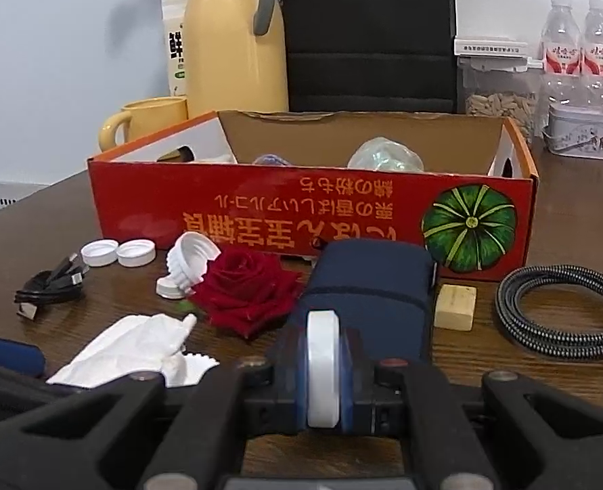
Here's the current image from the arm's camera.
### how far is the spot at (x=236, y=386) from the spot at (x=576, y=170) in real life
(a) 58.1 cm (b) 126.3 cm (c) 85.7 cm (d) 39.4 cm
(a)

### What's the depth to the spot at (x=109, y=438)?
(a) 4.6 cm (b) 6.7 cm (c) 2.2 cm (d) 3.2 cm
(b)

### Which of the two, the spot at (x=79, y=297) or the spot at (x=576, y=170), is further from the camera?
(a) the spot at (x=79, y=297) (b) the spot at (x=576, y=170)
(b)

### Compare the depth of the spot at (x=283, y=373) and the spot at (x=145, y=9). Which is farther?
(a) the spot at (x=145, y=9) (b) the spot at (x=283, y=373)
(a)

